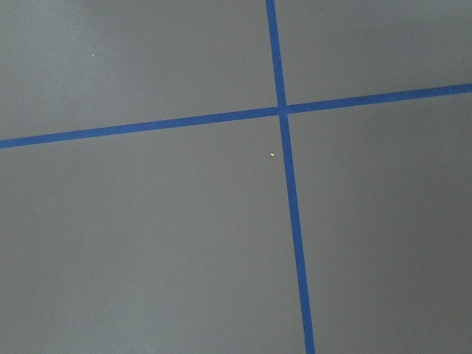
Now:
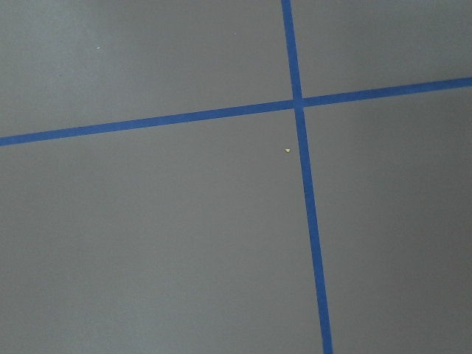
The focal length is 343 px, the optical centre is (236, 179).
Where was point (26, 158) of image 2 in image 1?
[23, 161]
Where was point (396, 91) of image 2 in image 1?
[375, 99]
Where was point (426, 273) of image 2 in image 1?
[402, 271]
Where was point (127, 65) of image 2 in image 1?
[121, 72]
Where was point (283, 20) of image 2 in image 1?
[269, 30]
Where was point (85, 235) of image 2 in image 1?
[79, 234]
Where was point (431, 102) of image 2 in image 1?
[408, 109]
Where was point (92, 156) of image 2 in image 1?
[87, 159]
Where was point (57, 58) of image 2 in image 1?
[54, 65]
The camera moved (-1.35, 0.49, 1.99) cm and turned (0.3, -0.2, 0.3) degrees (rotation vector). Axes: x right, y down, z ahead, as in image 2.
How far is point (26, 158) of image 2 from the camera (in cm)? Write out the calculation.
Match in image 1: (23, 161)
Lens distortion: small
With the camera's turn undone = (23, 161) rotated by (-0.3, 0.2, -0.3) degrees = (25, 164)
Shift in y = 164 - 158 = 6 px, too small to triangulate
Depth by eye ≈ 39.8 cm
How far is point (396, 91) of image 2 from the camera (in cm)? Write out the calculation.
Match in image 1: (375, 99)
Lens distortion: small
With the camera's turn undone = (375, 99) rotated by (-0.3, 0.2, -0.3) degrees = (376, 100)
Shift in x = 376 - 396 = -20 px
Pixels from centre = 376 - 236 = 140 px
Depth = (focal length * move right - pixels from centre * move ahead) / shift = (343 * (-1.35) - 140 * 1.99) / (-20) = (-463.05 - 278.6) / (-20) = -741.65 / (-20) = 37.1 cm
